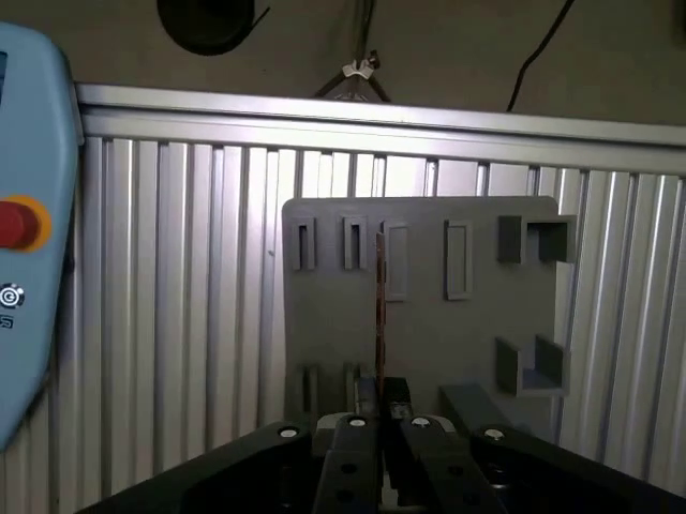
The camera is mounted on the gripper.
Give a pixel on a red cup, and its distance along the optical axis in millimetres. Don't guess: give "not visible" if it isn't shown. not visible
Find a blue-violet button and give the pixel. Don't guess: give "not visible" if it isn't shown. not visible
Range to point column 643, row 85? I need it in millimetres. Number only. 1144
